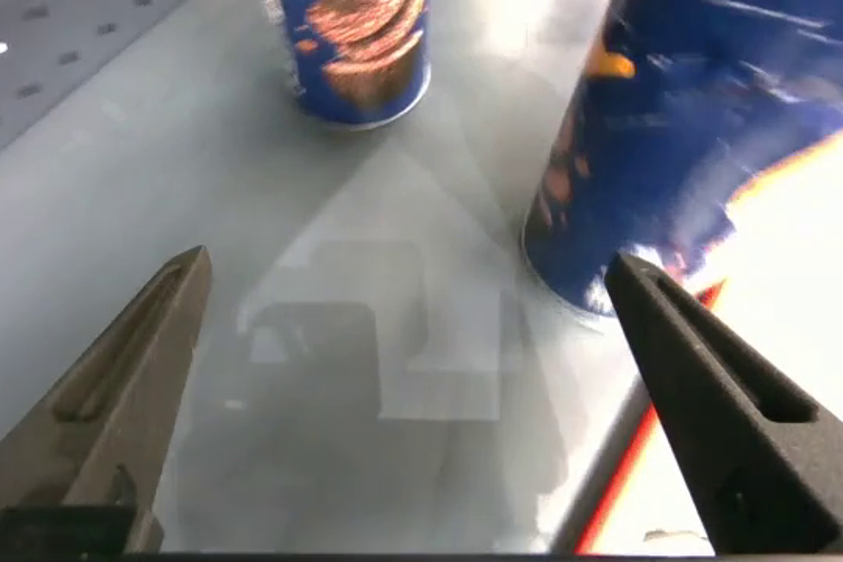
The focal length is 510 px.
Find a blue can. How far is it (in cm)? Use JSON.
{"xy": [359, 67], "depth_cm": 20.9}
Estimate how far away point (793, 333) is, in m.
0.179
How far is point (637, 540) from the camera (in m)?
0.153
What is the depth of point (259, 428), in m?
0.177
